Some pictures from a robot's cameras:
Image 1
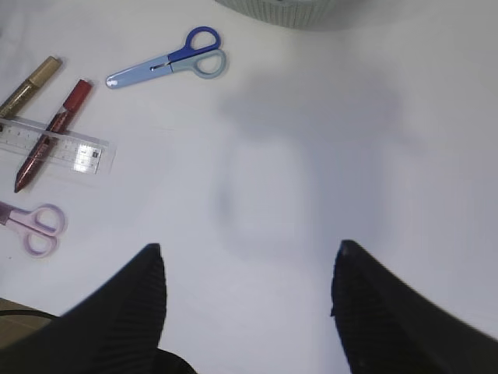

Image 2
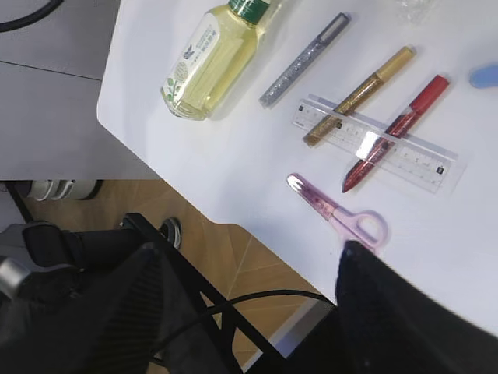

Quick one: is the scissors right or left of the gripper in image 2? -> right
